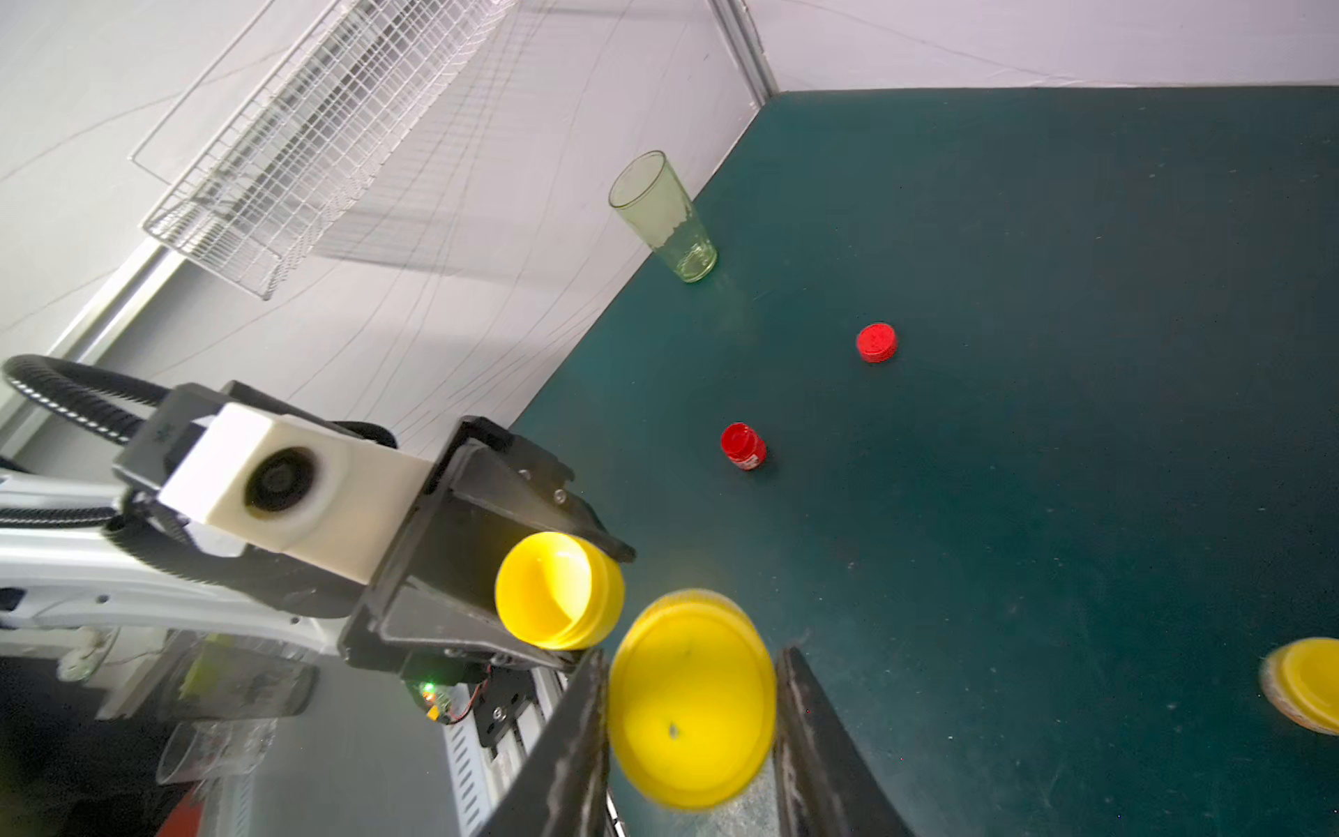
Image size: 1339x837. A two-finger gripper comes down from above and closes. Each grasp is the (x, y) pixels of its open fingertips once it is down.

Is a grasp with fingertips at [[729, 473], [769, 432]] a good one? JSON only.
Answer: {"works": true}

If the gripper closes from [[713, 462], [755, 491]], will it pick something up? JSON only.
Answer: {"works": false, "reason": "slips"}

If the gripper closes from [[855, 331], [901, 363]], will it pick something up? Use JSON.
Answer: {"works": true}

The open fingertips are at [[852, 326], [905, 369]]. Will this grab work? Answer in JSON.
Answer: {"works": true}

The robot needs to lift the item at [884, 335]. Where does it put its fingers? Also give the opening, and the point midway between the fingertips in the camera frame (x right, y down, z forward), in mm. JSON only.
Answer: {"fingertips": [[847, 359], [908, 334]], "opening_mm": 55, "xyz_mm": [180, -53, 434]}

